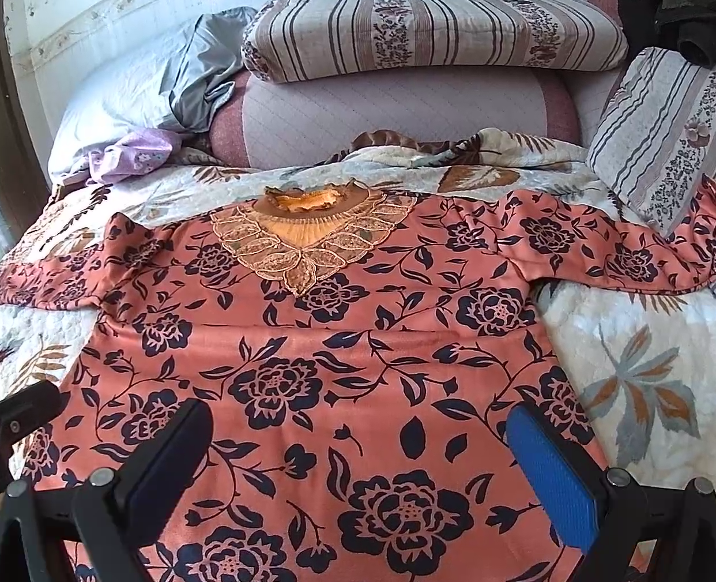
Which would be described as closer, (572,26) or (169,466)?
(169,466)

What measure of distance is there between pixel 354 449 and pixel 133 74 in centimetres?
98.6

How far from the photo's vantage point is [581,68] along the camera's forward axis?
0.53m

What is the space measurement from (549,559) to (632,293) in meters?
0.32

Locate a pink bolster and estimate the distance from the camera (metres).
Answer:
(397, 115), 0.620 metres

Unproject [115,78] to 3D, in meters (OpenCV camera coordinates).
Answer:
(-0.664, -0.584, 0.668)

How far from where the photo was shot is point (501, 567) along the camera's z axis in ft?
0.50

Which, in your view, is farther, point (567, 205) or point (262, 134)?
point (262, 134)

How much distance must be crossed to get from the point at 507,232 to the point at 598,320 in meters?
0.15

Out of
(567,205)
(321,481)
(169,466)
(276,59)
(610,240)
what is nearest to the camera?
(169,466)

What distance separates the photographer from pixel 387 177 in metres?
0.56

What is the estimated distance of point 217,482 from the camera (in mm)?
206

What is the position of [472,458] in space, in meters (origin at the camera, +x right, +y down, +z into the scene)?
(0.077, 0.112, 0.210)

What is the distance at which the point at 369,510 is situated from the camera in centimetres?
19.2

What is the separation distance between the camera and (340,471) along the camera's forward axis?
0.21m

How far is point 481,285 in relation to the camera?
0.35m

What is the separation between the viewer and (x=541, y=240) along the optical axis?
1.243 feet

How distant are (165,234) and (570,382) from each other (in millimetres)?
531
